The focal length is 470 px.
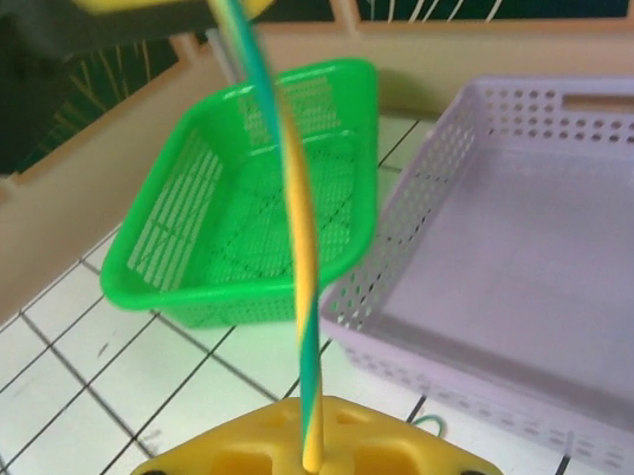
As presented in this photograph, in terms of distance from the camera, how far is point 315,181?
1.947 ft

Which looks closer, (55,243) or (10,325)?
(10,325)

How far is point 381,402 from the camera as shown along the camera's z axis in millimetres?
368

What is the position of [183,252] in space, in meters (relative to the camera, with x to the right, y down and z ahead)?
(-0.155, 0.017, 0.539)

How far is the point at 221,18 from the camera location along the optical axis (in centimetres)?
8.6

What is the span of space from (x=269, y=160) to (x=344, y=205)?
0.169m

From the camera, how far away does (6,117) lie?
0.094m

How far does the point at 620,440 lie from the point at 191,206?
0.481 metres

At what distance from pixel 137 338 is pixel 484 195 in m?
0.398

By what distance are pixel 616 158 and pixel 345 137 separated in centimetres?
31.3

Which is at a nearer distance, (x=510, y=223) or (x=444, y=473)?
(x=444, y=473)

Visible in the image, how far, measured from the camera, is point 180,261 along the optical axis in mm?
528

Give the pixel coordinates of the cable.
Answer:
(301, 258)

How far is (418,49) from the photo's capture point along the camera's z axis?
600 millimetres

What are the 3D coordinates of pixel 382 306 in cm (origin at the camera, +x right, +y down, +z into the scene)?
(5.9, 6.3, 42.3)

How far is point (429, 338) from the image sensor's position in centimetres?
39.2

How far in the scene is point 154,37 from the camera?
85 millimetres
